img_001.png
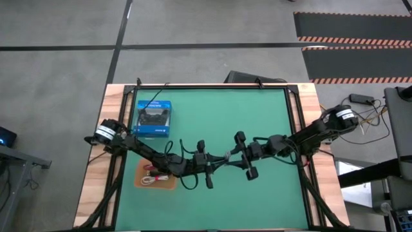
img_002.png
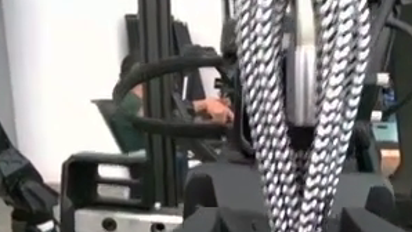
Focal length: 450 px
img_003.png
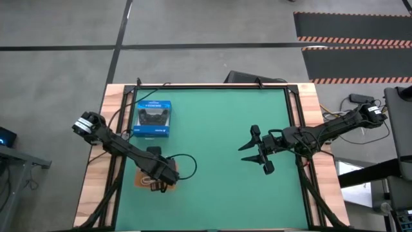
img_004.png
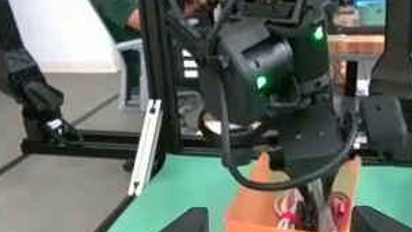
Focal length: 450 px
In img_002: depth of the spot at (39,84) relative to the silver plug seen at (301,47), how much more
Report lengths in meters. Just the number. 4.11
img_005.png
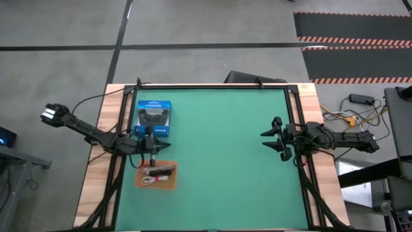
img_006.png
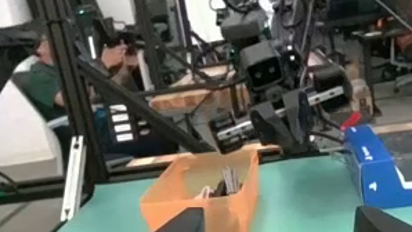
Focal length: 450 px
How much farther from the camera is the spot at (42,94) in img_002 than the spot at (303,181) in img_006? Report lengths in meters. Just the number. 3.56
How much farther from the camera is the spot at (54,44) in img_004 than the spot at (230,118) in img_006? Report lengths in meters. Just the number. 3.67
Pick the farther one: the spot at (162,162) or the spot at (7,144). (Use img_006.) spot at (7,144)
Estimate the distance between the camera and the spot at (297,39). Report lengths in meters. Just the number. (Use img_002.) 0.10
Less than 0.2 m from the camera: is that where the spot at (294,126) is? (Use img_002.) Yes
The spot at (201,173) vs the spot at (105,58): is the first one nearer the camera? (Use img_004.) Yes
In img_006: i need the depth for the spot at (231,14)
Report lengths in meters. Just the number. 0.63
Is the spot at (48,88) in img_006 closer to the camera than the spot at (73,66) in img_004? Yes
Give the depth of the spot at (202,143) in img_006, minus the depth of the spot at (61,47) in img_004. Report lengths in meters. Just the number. -3.51
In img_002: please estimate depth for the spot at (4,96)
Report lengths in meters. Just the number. 4.34
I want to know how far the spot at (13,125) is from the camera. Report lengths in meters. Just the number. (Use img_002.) 4.30
